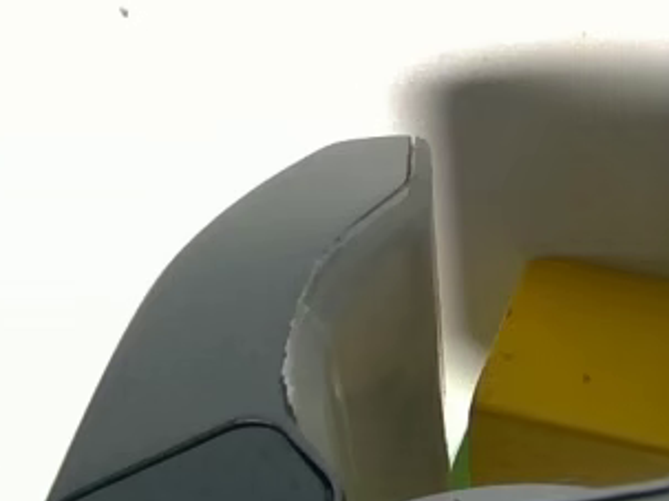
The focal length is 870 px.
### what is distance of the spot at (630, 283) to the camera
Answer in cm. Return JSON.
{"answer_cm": 15.3}

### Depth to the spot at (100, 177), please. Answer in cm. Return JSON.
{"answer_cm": 20.1}

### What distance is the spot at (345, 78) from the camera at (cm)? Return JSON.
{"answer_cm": 15.7}

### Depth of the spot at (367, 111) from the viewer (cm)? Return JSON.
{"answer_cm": 15.9}

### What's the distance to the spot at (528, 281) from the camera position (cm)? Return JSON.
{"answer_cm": 15.6}

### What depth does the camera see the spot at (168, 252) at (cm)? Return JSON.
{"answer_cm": 20.7}

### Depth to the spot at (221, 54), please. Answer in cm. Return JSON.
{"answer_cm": 16.5}

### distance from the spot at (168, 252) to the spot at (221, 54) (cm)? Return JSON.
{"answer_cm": 5.9}

